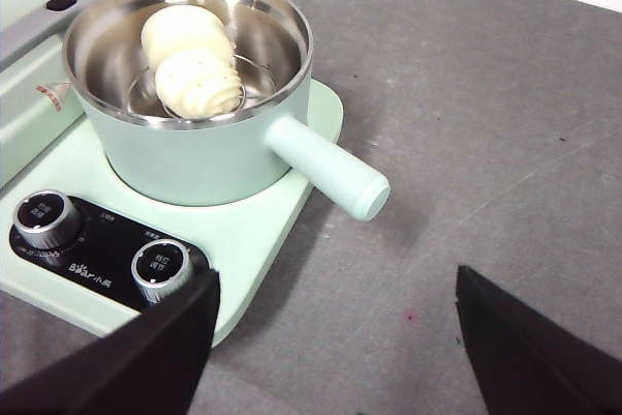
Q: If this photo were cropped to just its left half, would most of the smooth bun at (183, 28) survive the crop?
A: yes
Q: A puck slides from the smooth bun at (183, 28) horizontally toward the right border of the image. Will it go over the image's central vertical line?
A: yes
